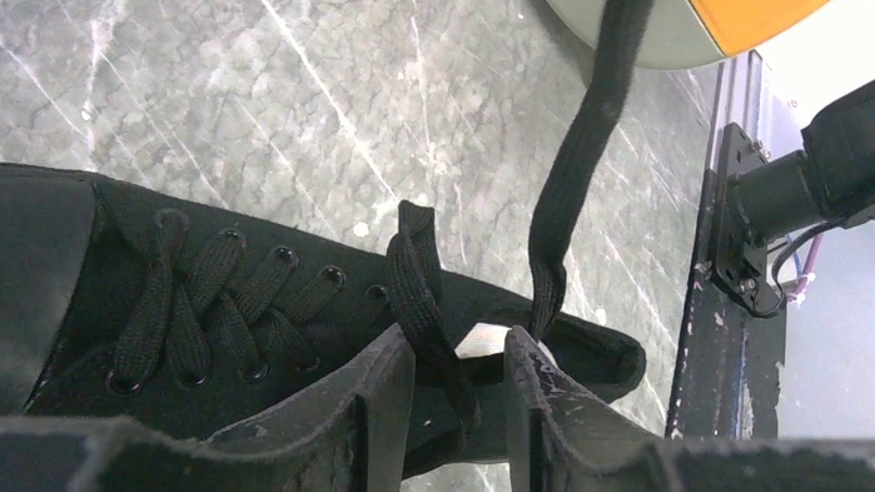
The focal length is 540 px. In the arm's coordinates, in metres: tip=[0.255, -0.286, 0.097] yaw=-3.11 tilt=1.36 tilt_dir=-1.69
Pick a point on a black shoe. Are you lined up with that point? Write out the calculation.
Black shoe: at (152, 307)
Where the gripper would land, going straight down: (445, 342)
Error right in the picture ~ -0.072 m
Error up in the picture ~ 0.005 m
Picture right, in the arm's axes = (cos(yaw), sin(yaw)) = (cos(-3.11), sin(-3.11)) = (-1.000, -0.032)
Picture up, in the arm's axes = (-sin(yaw), cos(yaw)) = (0.032, -1.000)
Move = error right * picture right + error up * picture up = -0.072 * (-1.000, -0.032) + 0.005 * (0.032, -1.000) = (0.072, -0.003) m
New position = tip + move = (0.255, -0.286) + (0.072, -0.003) = (0.327, -0.289) m
Distance to move = sqrt(0.072**2 + (-0.003)**2) = 0.072 m
Lined up (within 0.02 m)? 0.072 >= 0.02, so no
